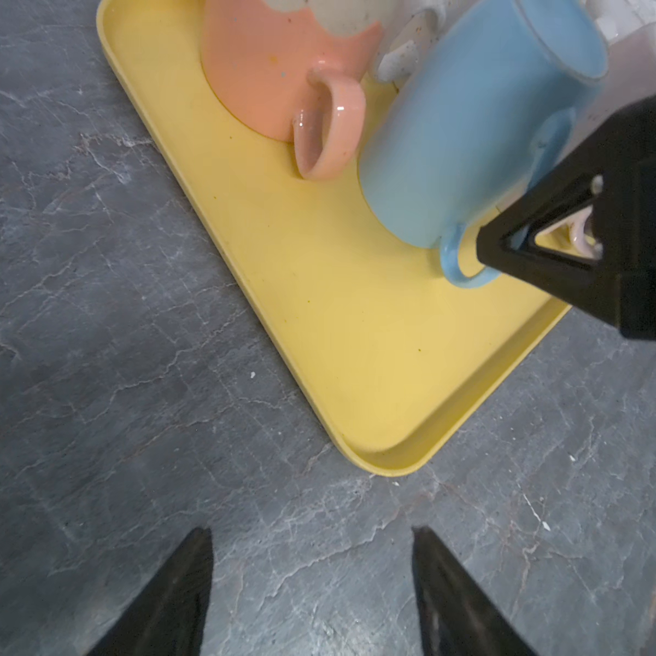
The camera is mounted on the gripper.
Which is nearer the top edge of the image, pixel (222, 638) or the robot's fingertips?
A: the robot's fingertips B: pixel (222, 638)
A
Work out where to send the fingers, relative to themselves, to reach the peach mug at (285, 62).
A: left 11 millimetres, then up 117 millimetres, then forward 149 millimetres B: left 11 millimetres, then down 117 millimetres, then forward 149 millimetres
A
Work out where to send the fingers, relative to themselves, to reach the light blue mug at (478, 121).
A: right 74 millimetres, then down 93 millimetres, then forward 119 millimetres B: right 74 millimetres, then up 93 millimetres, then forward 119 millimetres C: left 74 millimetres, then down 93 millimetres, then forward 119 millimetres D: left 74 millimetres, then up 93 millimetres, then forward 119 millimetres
B
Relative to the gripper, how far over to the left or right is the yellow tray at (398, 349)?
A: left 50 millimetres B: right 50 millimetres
B
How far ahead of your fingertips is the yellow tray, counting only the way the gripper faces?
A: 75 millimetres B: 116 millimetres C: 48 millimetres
B
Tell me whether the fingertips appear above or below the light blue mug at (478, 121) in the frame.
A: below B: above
A
